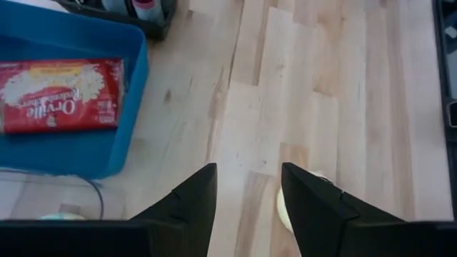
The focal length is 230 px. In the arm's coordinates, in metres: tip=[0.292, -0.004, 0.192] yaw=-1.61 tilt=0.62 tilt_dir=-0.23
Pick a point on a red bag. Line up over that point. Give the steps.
Red bag: at (61, 95)
Where the gripper would land: (218, 185)
Gap right in the image ≈ -0.197 m
Gap up in the image ≈ 0.107 m
Image right, in the arm's axes = (cos(yaw), sin(yaw)) = (cos(-1.61), sin(-1.61)) = (-0.039, -0.999)
Image up, in the arm's axes = (-sin(yaw), cos(yaw)) = (0.999, -0.039)
Move = gap right × image right + gap up × image up = -0.197 × (-0.039, -0.999) + 0.107 × (0.999, -0.039) = (0.115, 0.193) m
Target = tip + move = (0.292, -0.004) + (0.115, 0.193) = (0.407, 0.189) m
Distance to move = √(0.115² + 0.193²) = 0.225 m
Already lined up (within 0.02 m)? 0.225 ≥ 0.02, so no
